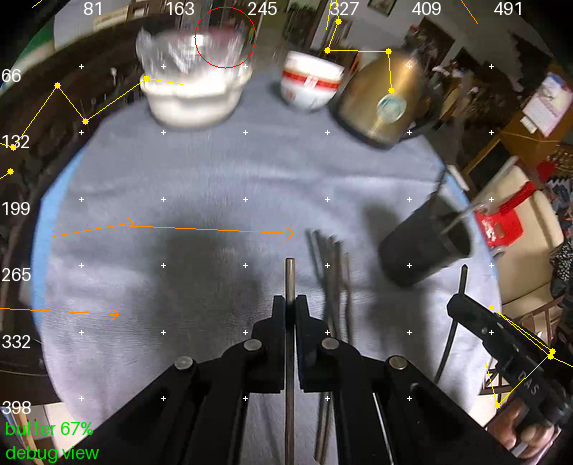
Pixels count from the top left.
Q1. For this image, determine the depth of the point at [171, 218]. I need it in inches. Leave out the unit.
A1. 8.6

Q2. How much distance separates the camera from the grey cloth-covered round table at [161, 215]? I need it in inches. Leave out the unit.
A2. 8.5

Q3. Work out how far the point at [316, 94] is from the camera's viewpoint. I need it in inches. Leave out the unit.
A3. 13.3

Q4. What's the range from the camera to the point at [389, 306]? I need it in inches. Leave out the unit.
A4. 9.3

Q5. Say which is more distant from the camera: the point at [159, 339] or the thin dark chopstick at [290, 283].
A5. point at [159, 339]

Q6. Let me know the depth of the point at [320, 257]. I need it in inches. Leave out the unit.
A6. 9.6

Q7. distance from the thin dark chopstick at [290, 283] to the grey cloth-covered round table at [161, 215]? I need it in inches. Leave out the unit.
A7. 6.9

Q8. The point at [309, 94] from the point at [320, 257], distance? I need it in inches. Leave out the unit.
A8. 12.2

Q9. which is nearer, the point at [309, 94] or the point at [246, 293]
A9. point at [246, 293]

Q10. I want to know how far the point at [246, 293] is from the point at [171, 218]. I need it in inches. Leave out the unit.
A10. 4.7

